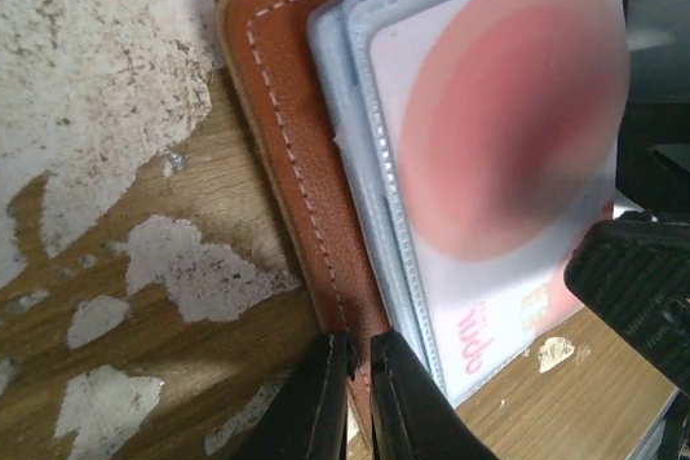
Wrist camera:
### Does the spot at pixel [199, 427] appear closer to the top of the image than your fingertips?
No.

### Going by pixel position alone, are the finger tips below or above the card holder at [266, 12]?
In the photo, the finger tips are below the card holder at [266, 12].

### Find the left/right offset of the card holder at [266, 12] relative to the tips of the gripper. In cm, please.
From here, 1.2 cm left.

